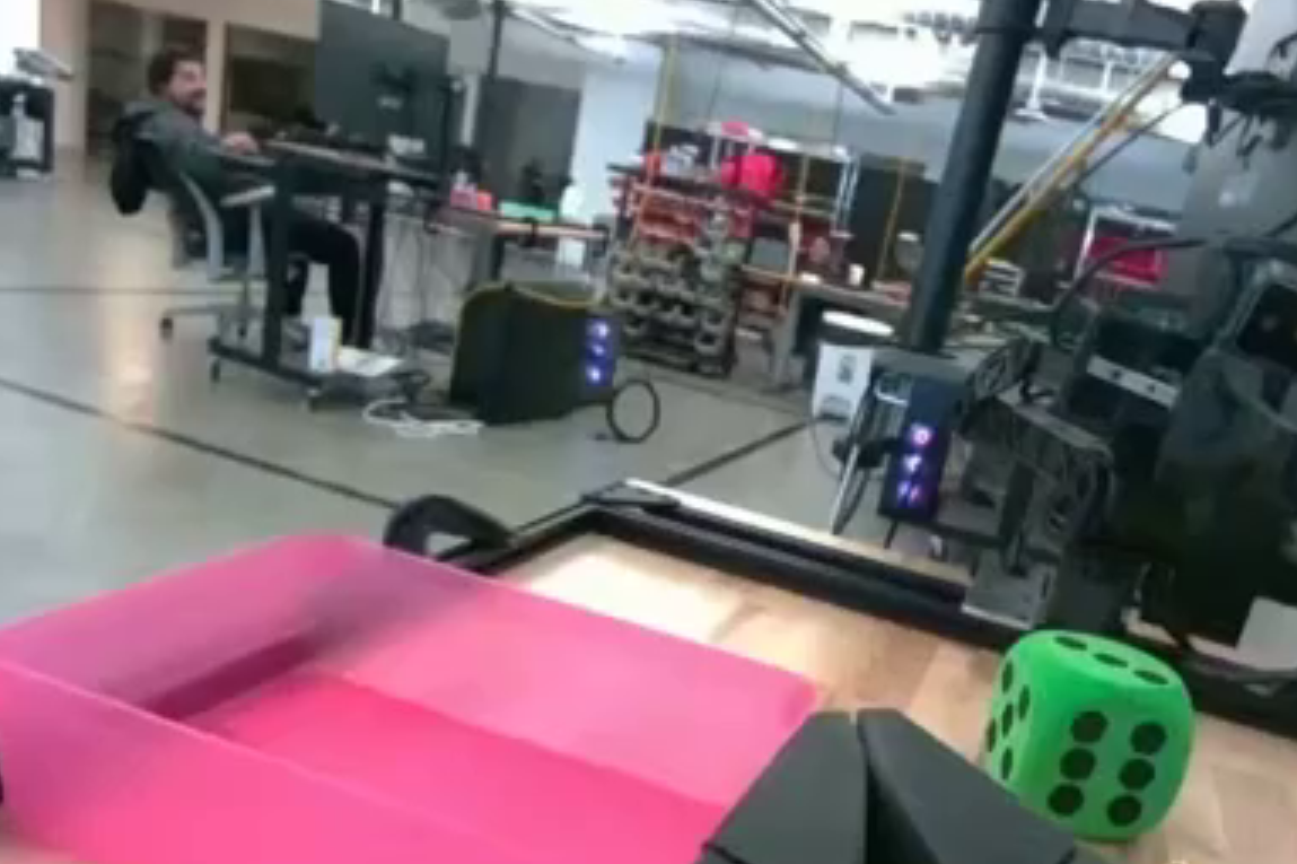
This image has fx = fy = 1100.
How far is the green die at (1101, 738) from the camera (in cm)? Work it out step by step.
Real size: about 9.4 cm
Edge pixels: (990, 715), (1185, 757)
Apparent size = sqrt((1185 - 990)^2 + (757 - 715)^2) = 199 px
Distance = focal length * real size / apparent size = 1100 * 9.4 / 199 = 52.0 cm
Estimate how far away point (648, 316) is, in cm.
512.9
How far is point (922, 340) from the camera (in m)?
1.15
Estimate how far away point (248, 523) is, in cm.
309.2
